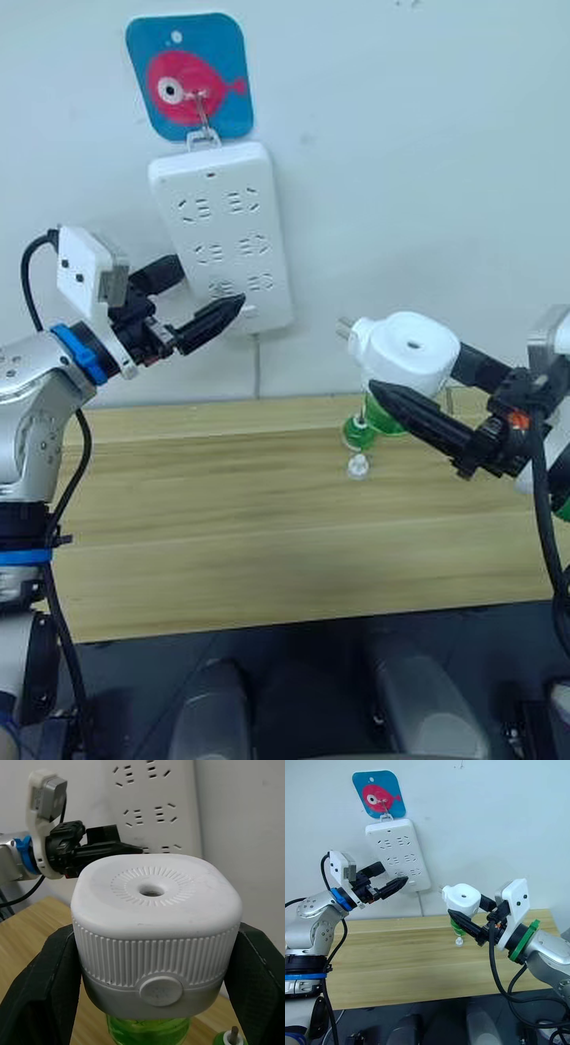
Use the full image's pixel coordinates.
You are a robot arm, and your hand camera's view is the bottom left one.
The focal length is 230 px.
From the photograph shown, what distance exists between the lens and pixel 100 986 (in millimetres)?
73

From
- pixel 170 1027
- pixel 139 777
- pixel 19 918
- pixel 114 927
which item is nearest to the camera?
pixel 114 927

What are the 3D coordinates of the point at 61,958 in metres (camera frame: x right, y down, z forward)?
(-0.024, 0.017, 0.068)

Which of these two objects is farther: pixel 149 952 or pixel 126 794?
pixel 126 794

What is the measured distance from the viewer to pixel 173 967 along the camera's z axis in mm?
67

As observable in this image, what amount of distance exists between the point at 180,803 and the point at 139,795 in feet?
0.14

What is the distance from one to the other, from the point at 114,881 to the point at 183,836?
178mm

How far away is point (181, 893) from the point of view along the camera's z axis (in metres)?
0.08

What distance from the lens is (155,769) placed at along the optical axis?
21.5 cm

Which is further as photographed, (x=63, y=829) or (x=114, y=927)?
(x=63, y=829)

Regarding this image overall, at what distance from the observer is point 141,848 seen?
259mm

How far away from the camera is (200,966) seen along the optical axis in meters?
0.07

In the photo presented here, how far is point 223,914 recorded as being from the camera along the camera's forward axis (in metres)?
0.07

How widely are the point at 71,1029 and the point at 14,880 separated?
25.1 cm

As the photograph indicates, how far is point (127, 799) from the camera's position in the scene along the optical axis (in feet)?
0.79

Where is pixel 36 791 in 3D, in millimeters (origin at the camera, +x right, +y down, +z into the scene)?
(-99, -103, 209)

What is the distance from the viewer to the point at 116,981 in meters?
0.07

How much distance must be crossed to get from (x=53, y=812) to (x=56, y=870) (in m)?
0.06

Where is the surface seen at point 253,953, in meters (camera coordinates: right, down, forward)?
(0.033, 0.016, 0.072)

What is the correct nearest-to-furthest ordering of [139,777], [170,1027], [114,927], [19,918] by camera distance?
1. [114,927]
2. [170,1027]
3. [139,777]
4. [19,918]

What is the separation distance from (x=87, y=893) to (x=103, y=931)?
0.02 metres

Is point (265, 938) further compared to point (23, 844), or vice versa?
point (23, 844)

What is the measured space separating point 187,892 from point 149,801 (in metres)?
0.18
